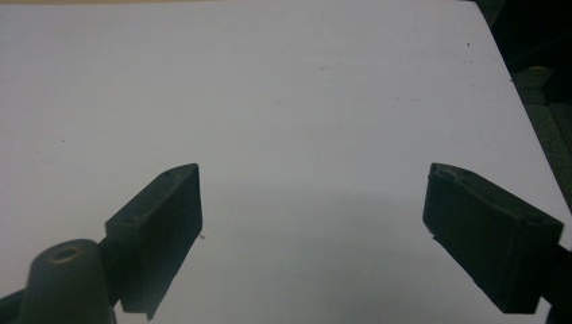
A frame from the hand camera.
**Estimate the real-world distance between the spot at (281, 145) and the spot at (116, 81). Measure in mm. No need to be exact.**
170 millimeters

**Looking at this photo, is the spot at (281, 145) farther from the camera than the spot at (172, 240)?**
Yes

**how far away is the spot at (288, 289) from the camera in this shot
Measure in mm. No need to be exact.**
143 millimeters

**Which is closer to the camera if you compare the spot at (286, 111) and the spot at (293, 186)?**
The spot at (293, 186)

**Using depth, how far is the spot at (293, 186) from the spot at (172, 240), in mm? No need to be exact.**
107 millimeters

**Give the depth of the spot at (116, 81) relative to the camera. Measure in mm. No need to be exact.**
259 millimeters

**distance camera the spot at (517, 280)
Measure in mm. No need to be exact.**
65 millimeters

